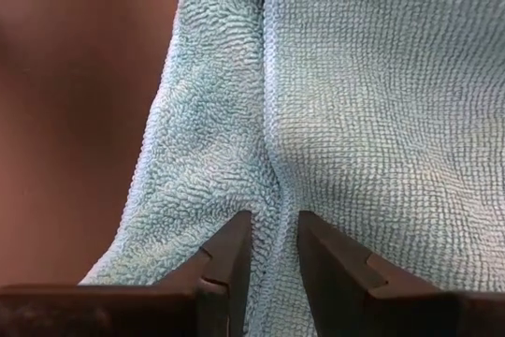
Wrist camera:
what's the side-to-side gap from the fingers to the soft blue towel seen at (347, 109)
Measure in m. Answer: right by 0.027 m
How far must I push the gripper forward so the fingertips line up with the soft blue towel? Measure in m. Answer: 0.020 m
In the wrist cam view, is the soft blue towel up or down from where the gripper points, and by how much? Measure in m. Answer: up by 0.037 m
